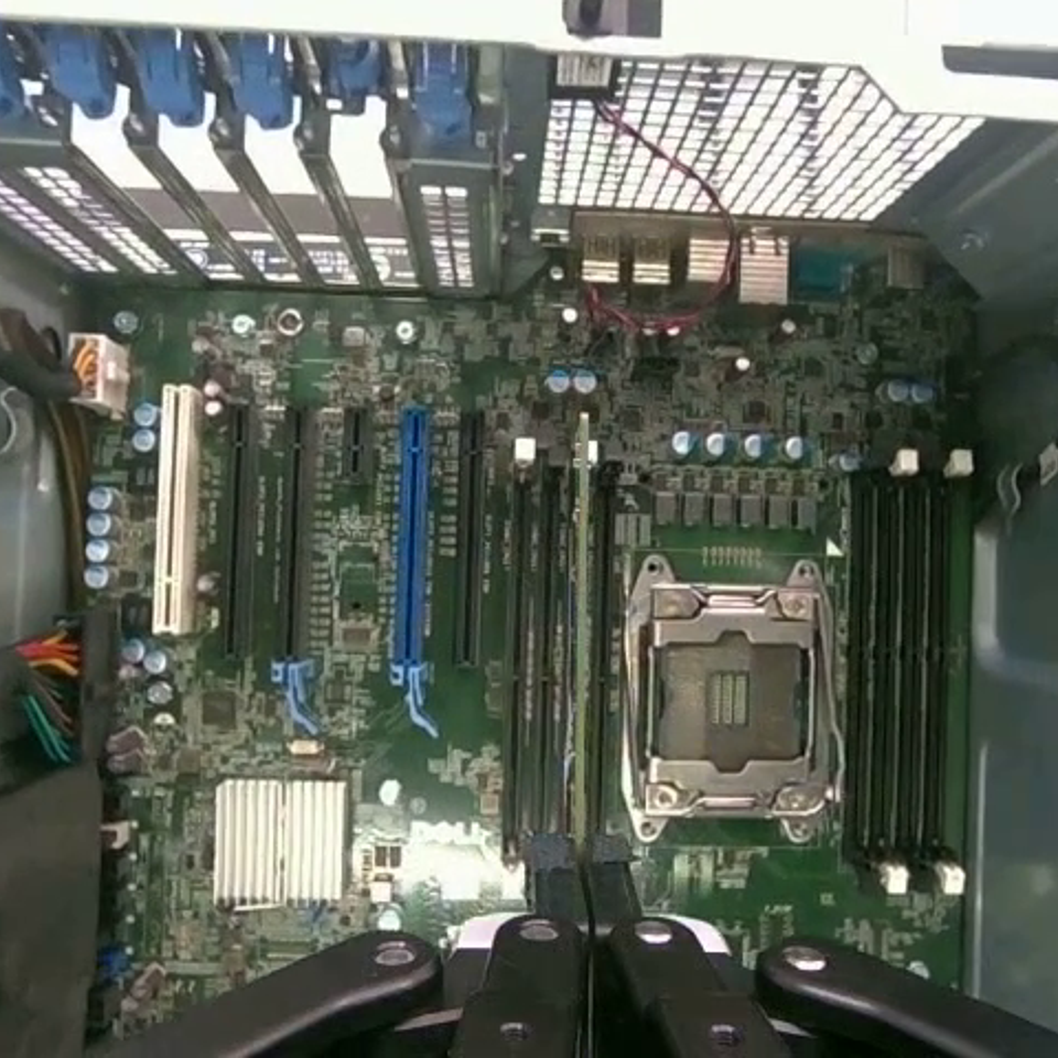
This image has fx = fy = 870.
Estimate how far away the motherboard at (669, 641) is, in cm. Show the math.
True size ≈ 30.3 cm
Edge pixels: (122, 661), (964, 631)
Apparent size = √((964 - 122)² + (661 - 631)²) = 843 px
Distance = focal length · true size / apparent size = 870 · 30.3 / 843 = 31.3 cm
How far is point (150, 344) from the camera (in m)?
0.311
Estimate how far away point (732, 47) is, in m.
0.169
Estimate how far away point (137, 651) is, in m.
0.300
